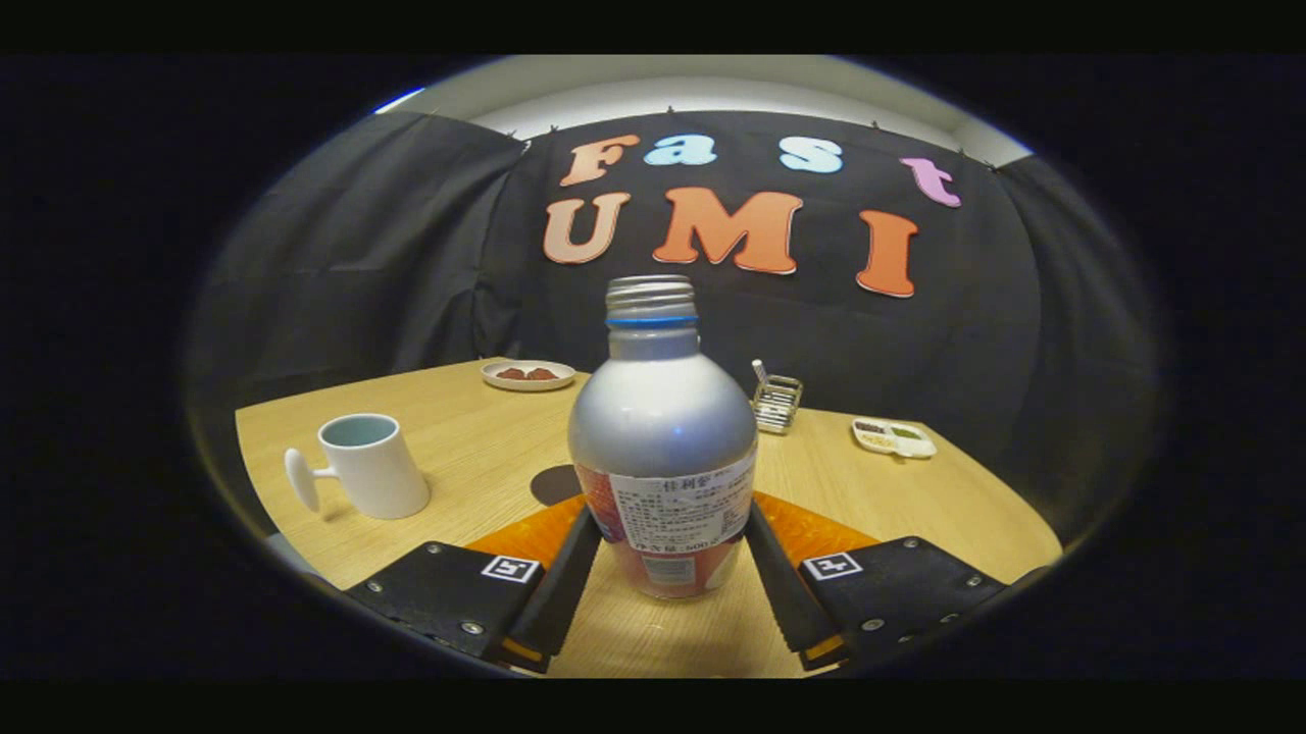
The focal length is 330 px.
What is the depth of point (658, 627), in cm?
14.8
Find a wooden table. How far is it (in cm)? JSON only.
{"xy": [480, 449], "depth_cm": 36.9}
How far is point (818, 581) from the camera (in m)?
0.065
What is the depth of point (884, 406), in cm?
75.9
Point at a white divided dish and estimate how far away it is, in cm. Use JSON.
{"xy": [894, 437], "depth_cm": 49.1}
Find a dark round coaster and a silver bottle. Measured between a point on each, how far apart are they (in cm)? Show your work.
Dark round coaster: pixel (554, 483), depth ≈ 32.7 cm
Silver bottle: pixel (663, 428), depth ≈ 9.2 cm
Offset in the image plane ≈ 16.0 cm
Depth offset = 32.7 - 9.2 = 23.5 cm
Distance = √(offset in the image plane² + depth offset²) = √(16.0² + 23.5²) = 28.4 cm
